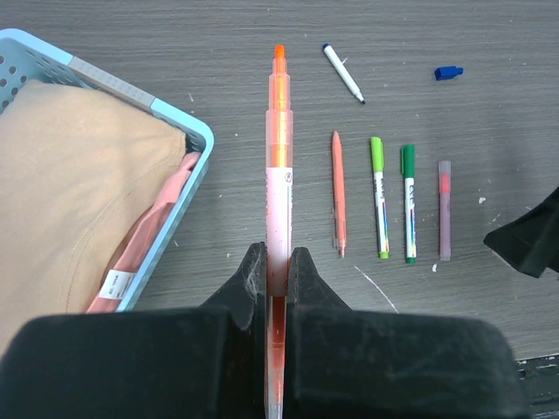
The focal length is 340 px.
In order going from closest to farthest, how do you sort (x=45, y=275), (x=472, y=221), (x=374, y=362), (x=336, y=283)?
1. (x=374, y=362)
2. (x=45, y=275)
3. (x=336, y=283)
4. (x=472, y=221)

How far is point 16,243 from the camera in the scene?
0.277 metres

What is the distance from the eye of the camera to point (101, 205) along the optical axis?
0.290m

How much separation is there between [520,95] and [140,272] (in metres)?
0.506

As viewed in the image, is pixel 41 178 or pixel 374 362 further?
pixel 41 178

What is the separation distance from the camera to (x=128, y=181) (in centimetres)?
29.8

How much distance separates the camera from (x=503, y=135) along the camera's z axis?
1.426 feet

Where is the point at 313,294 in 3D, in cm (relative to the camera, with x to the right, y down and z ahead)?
(0.9, 2.2, 9.1)

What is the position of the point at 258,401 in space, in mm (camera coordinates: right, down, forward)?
(-5, 41, 72)

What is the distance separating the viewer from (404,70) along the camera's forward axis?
430 mm

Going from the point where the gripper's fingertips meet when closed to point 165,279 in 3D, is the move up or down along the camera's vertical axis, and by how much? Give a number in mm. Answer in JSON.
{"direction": "down", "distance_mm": 55}

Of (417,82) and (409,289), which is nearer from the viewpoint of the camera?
(409,289)

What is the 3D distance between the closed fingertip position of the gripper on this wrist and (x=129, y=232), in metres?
0.189

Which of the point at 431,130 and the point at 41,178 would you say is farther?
the point at 431,130

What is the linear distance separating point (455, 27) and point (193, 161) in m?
0.398

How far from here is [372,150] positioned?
0.402 m

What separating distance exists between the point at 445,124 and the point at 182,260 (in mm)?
356

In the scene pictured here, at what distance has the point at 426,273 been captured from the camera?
39.5 centimetres

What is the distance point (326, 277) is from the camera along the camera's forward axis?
14.95 inches

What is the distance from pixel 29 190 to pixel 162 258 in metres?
0.133

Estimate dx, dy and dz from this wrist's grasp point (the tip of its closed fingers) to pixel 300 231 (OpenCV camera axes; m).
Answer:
(0.025, 0.006, 0.233)

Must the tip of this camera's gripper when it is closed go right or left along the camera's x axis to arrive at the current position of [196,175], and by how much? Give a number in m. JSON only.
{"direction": "left", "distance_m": 0.069}

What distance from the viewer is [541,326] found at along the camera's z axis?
404 mm

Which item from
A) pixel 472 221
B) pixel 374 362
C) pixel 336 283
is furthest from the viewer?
pixel 472 221

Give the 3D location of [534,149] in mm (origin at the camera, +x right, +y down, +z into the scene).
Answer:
(330, -79, 438)

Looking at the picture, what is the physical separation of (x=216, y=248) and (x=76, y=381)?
34.3cm
